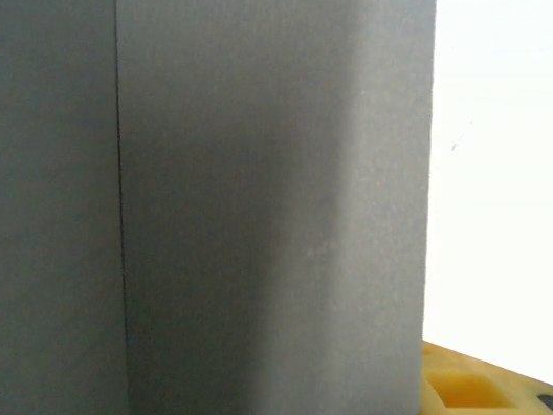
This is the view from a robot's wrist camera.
Along the viewing direction, how far away is the paper box @ [253, 210]?
4.7 cm
Range to the surface at [323, 189]?
4.9 cm
When you look at this picture and think about how far things are from the camera, which would you say is nearer, the surface at [434, 149] or the surface at [545, 394]?
the surface at [545, 394]
Is the surface at [333, 50] more remote from the camera than the surface at [532, 56]? (yes/no)
no
Find which of the surface at [506, 150] and the surface at [272, 206] lies farther from the camera.
the surface at [506, 150]
